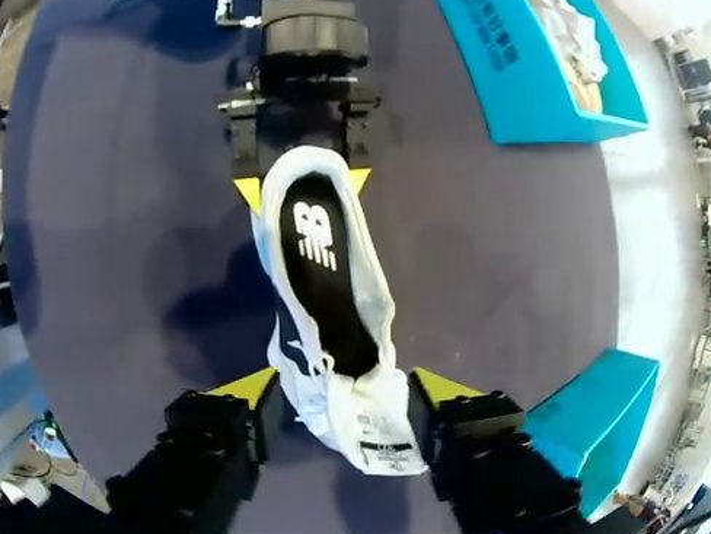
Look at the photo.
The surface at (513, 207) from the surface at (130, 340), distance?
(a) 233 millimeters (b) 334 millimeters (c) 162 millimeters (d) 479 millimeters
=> d
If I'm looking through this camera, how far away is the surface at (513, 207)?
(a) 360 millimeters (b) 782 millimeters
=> a
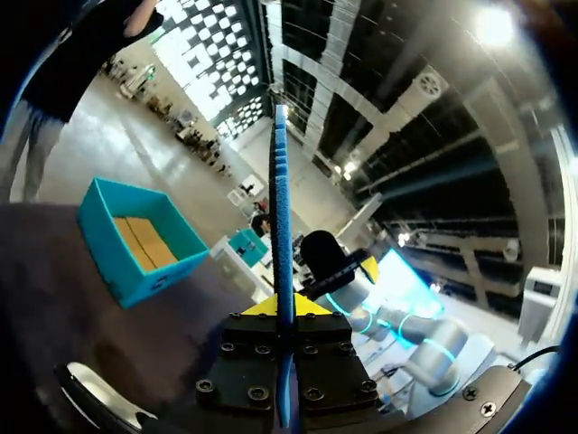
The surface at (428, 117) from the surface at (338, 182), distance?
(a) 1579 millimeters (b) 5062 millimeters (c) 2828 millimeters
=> b
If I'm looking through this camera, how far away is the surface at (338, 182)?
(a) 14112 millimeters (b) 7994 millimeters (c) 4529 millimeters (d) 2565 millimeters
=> b
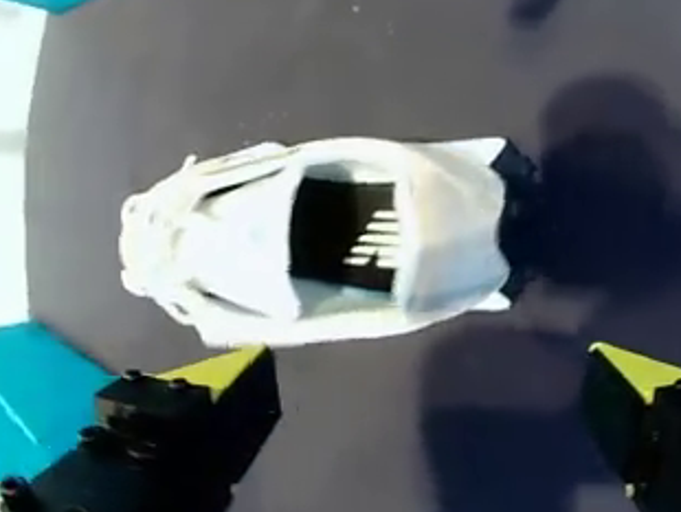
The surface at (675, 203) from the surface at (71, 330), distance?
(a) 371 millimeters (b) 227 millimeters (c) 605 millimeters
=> c
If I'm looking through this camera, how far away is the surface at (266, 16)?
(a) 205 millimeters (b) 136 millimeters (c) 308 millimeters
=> c
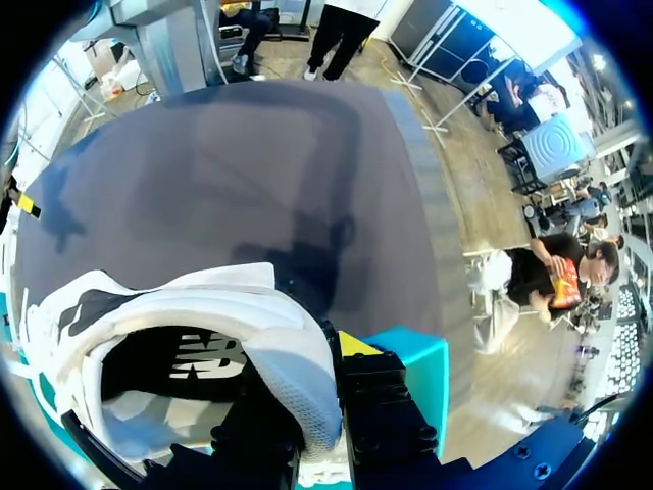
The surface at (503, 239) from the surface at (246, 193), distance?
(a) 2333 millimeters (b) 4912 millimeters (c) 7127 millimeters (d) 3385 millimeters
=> a
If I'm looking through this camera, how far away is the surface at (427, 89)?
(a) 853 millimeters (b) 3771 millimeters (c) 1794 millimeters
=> c
